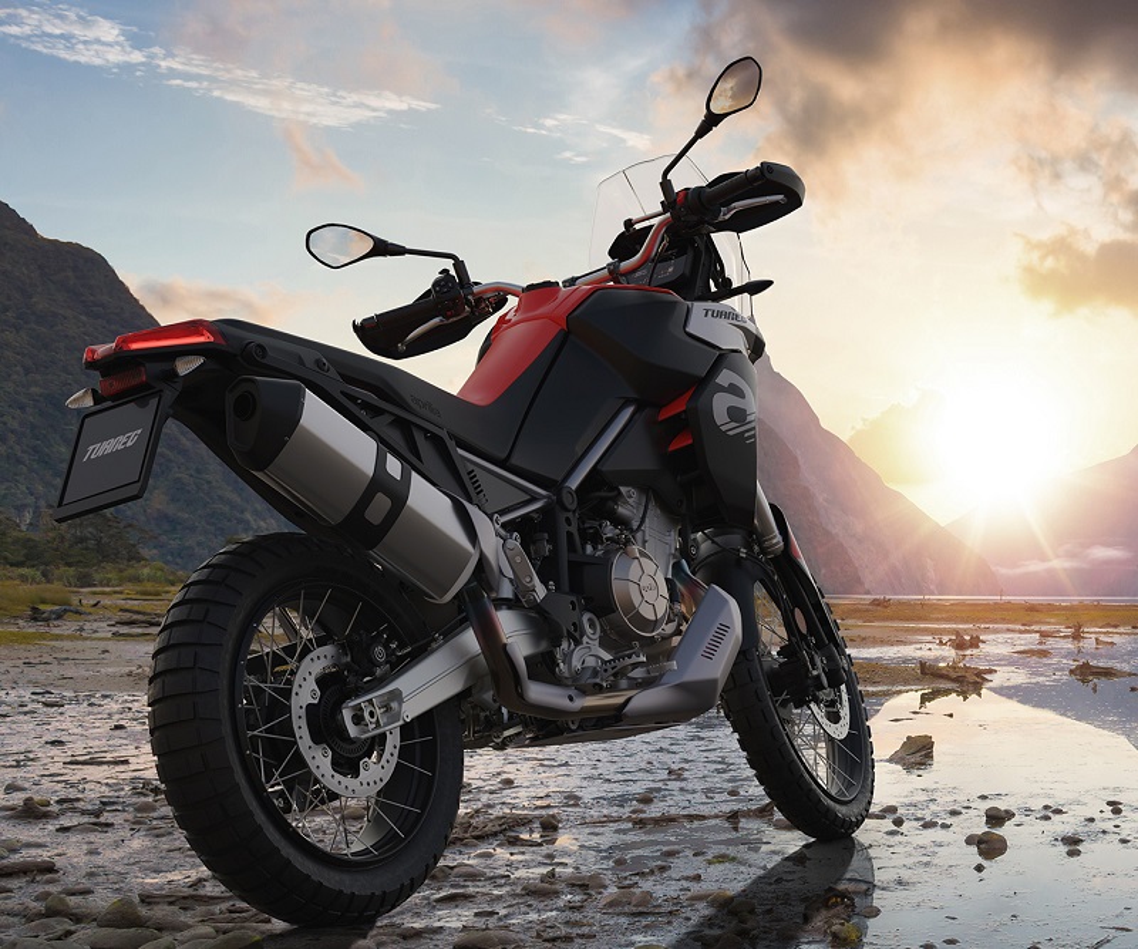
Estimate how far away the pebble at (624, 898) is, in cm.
363.0
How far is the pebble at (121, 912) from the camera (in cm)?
329.7
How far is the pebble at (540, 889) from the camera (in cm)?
372.5
